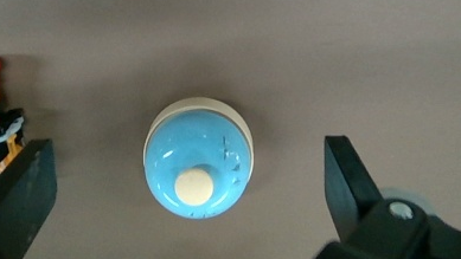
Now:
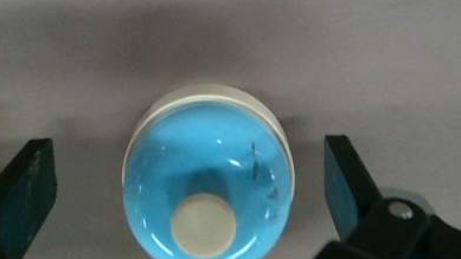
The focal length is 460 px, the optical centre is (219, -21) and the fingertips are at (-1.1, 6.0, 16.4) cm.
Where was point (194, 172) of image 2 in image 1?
[188, 155]
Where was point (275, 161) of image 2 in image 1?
[239, 147]
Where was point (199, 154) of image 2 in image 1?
[191, 144]
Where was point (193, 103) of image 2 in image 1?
[188, 111]
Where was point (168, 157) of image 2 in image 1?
[173, 145]
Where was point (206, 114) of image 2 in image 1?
[196, 119]
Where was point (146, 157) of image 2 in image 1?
[158, 145]
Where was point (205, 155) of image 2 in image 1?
[195, 144]
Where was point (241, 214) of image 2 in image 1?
[216, 180]
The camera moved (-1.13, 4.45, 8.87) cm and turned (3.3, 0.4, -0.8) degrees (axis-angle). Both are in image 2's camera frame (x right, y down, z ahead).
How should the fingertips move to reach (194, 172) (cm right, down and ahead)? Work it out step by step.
In image 1: (188, 155)
Lens distortion: small
Without the rotation = (188, 155) rotated by (-3.3, -0.4, 0.8) degrees = (181, 186)
Parallax in y = 186 - 172 = 14 px
Pixels from centre = 186 - (-21) = 207 px
Depth = (focal length * move down - pixels from centre * move ahead) / parallax = (460 * 4.45 - 207 * 8.87) / 14 = (2047 - 1836.09) / 14 = 210.91 / 14 = 15.1 cm
Right of the camera = (x - centre x) * depth / focal length = (194 - 219) * 15.1 / 460 = -0.8 cm
Down from the camera = (y - centre y) * depth / focal length = (172 - (-21)) * 15.1 / 460 = 6.3 cm
From the fingertips = (right, down, depth) - fingertips = (-0.8, 6.3, 15.1) - (-1.1, 6.0, 16.4) = (0.3, 0.3, -1.3) cm
Between the fingers? yes
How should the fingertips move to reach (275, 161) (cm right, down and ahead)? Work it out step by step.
In image 1: (239, 147)
Lens distortion: small
Without the rotation = (239, 147) rotated by (-3.3, -0.4, 0.8) degrees = (234, 178)
Parallax in x = 234 - 275 = -41 px
Pixels from centre = 234 - 219 = 15 px
Depth = (focal length * move right - pixels from centre * move ahead) / parallax = (460 * (-1.13) - 15 * 8.87) / (-41) = (-519.8 - 133.05) / (-41) = -652.85 / (-41) = 15.9 cm
Right of the camera = (x - centre x) * depth / focal length = (275 - 219) * 15.9 / 460 = 1.9 cm
Down from the camera = (y - centre y) * depth / focal length = (161 - (-21)) * 15.9 / 460 = 6.3 cm
From the fingertips = (right, down, depth) - fingertips = (1.9, 6.3, 15.9) - (-1.1, 6.0, 16.4) = (3.0, 0.3, -0.5) cm
Between the fingers? maybe
